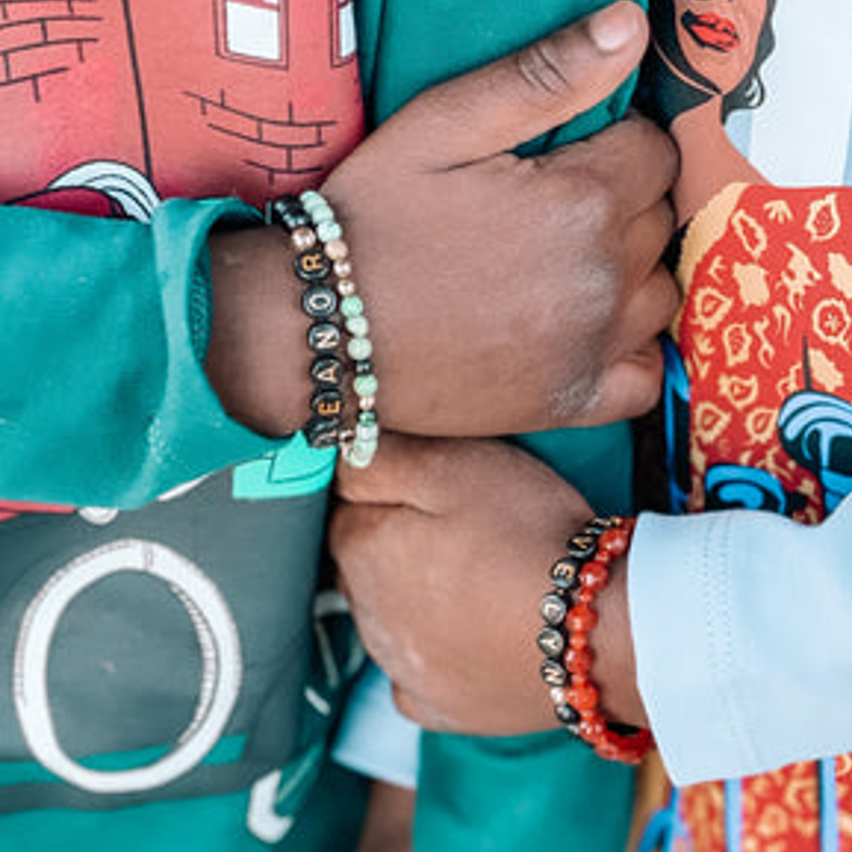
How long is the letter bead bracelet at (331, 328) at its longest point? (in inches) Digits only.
2.1
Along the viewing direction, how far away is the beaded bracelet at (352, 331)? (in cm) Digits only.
50.1
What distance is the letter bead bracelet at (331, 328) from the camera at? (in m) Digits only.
0.498
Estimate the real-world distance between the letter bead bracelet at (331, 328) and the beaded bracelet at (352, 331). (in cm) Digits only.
0.5
